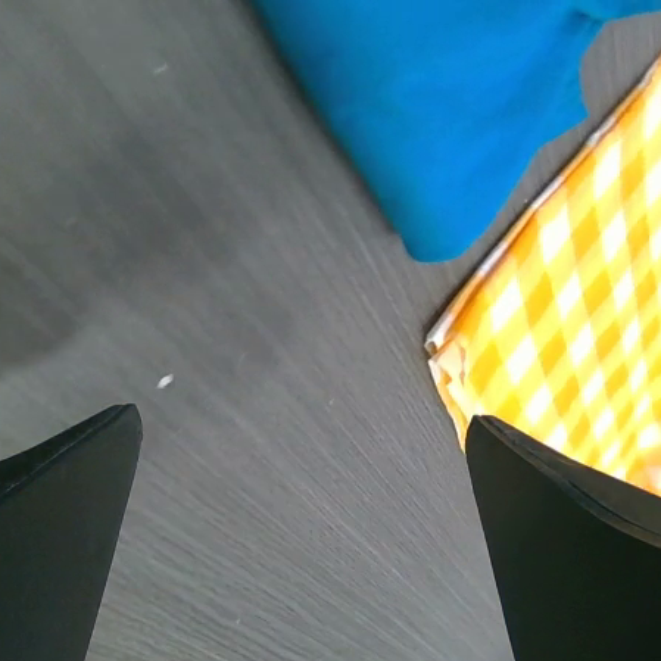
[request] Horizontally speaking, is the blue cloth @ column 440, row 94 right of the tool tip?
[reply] yes
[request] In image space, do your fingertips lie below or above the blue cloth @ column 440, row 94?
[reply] The fingertips appear below the blue cloth @ column 440, row 94 in the 2D image.
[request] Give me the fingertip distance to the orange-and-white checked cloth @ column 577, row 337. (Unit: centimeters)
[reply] Distance is 28.2 cm.
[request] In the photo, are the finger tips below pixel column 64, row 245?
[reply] Yes.
